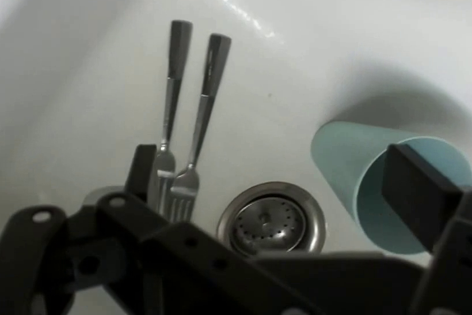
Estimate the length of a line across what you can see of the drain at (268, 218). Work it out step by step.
Real span: about 10.8 cm
Endpoints: (220, 220), (323, 216)
Apparent span = sqrt((323 - 220)^2 + (220 - 216)^2) = 103 px
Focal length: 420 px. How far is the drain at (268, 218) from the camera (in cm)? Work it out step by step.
Distance = focal length * real span / apparent span = 420 * 10.8 / 103 = 44.0 cm
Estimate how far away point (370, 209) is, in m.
0.337
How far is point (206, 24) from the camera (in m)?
0.395
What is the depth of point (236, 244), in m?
0.438
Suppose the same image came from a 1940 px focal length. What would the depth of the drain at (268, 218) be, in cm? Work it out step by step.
Distance = focal length * real span / apparent span = 1940 * 10.8 / 103 = 203.4 cm
